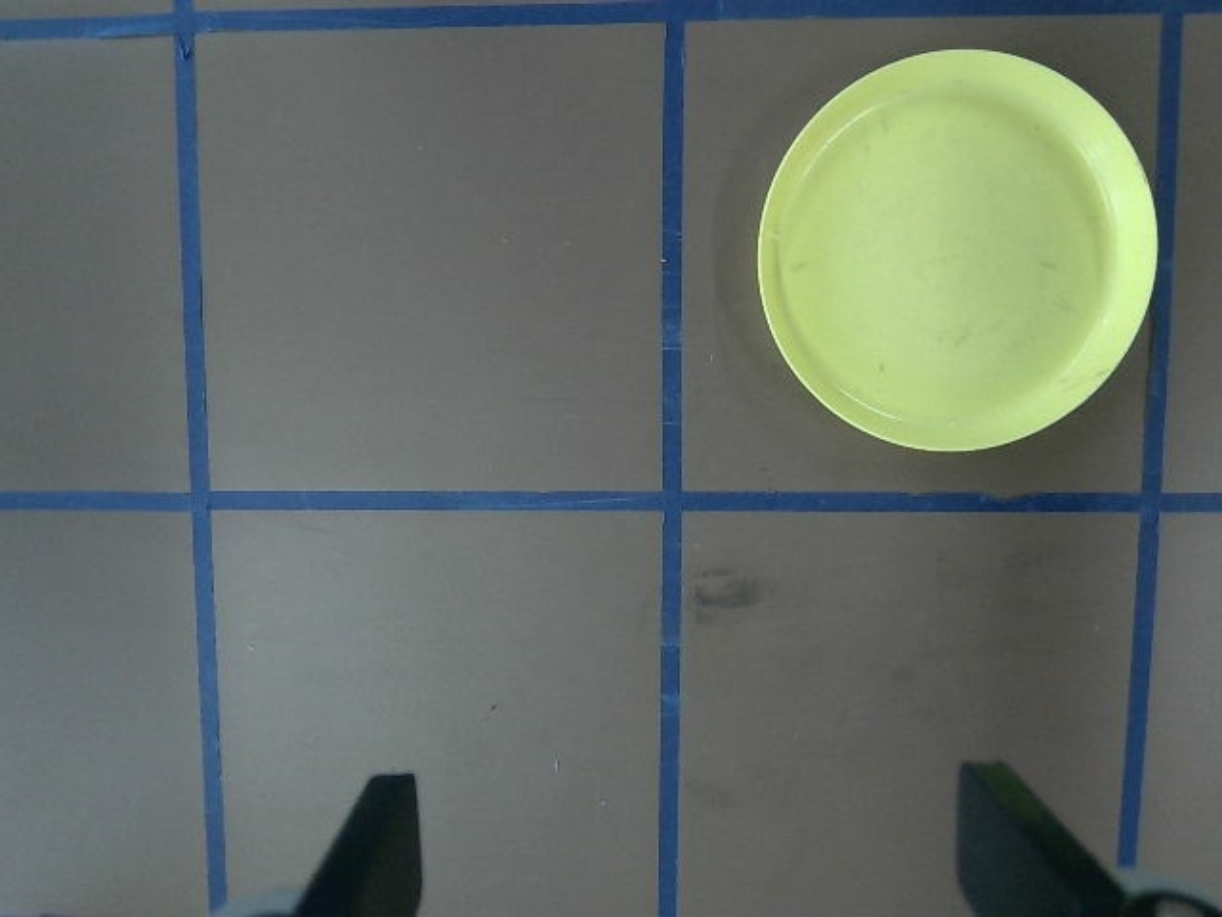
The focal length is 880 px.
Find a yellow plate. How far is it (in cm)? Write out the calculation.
Location: (961, 237)
Edge pixels: (957, 50), (957, 449)
Size in pixels = 449 - 50 = 399 px
Physical size ≈ 18.6 cm
Depth = focal length · physical size / size in pixels = 880 · 18.6 / 399 = 41.0 cm
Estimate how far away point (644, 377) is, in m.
0.444
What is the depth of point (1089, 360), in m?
0.423
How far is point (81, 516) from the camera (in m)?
0.464
